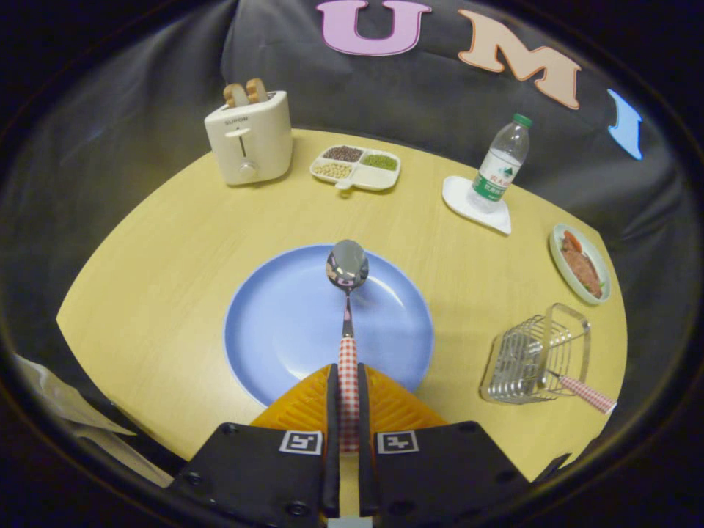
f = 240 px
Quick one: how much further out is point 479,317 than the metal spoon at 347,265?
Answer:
54 mm
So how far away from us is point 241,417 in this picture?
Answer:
185 mm
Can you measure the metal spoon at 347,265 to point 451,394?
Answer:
199 mm
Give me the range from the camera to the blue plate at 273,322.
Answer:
244 mm
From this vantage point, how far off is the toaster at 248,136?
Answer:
308 mm
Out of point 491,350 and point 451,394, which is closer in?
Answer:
Point 451,394
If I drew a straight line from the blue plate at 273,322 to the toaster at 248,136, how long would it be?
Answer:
324 mm
